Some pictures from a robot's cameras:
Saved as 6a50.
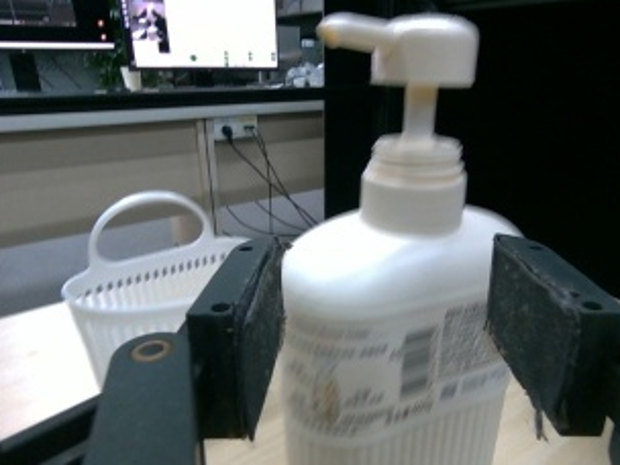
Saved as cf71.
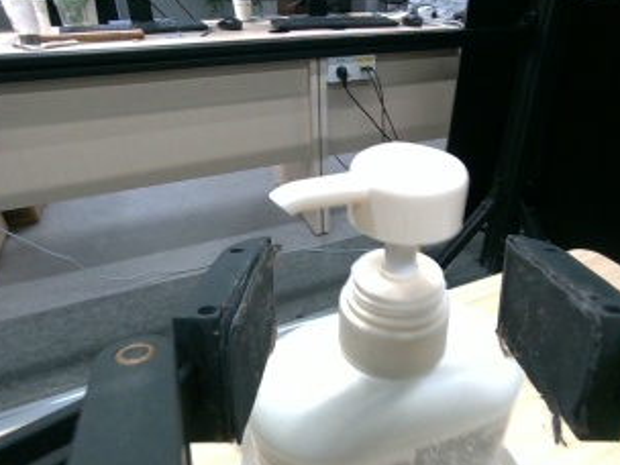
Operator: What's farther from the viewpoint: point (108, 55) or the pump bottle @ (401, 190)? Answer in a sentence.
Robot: From the camera's viewpoint, the farther of point (108, 55) and the pump bottle @ (401, 190) is point (108, 55).
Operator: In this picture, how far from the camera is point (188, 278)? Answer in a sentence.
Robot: The distance from the camera to point (188, 278) comes out to 63in.
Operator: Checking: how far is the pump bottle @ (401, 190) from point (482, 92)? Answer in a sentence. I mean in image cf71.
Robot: From the pump bottle @ (401, 190) to point (482, 92) it is 49in.
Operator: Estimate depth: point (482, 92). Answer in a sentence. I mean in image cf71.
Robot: The distance between the lens and point (482, 92) is 47in.
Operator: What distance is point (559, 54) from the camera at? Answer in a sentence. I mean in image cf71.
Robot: Measured from the camera, point (559, 54) is 43in away.
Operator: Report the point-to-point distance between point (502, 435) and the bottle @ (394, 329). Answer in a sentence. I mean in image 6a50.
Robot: The estimated distance from the bottle @ (394, 329) to point (502, 435) is 9in.
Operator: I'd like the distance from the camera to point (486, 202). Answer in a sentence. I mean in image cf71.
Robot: Relative to the camera, point (486, 202) sits at a depth of 54in.
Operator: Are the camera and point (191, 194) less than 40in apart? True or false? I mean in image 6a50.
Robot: false
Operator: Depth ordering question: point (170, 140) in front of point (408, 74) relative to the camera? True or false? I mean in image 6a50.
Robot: false
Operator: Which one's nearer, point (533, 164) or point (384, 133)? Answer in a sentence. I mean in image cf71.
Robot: Between point (533, 164) and point (384, 133), the one closer to the camera is point (533, 164).
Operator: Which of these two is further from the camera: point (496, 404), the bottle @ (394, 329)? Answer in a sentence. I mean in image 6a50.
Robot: Between point (496, 404) and the bottle @ (394, 329), the object deeper in the scene is point (496, 404).
